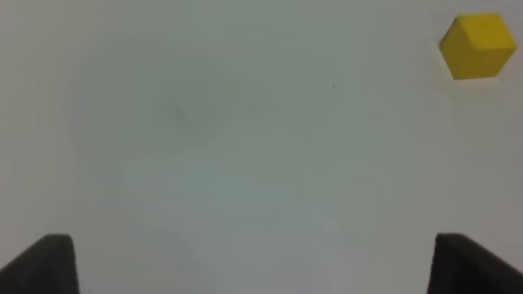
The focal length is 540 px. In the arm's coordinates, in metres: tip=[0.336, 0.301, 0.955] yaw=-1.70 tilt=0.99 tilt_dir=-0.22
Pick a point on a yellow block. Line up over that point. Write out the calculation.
Yellow block: at (479, 43)
Going straight down, the gripper lands: below the image
Error right in the image ≈ 0.213 m
Error up in the image ≈ 0.246 m
Image right, in the arm's axes = (cos(yaw), sin(yaw)) = (cos(-1.70), sin(-1.70)) = (-0.129, -0.992)
Image up, in the arm's axes = (-sin(yaw), cos(yaw)) = (0.992, -0.129)
Move = error right * image right + error up * image up = 0.213 * (-0.129, -0.992) + 0.246 * (0.992, -0.129) = (0.217, -0.243) m
New position = tip + move = (0.336, 0.301) + (0.217, -0.243) = (0.553, 0.058) m
Length of the move = sqrt(0.217^2 + (-0.243)^2) = 0.326 m
Already lined up (within 0.02 m)? 0.326 >= 0.02, so no
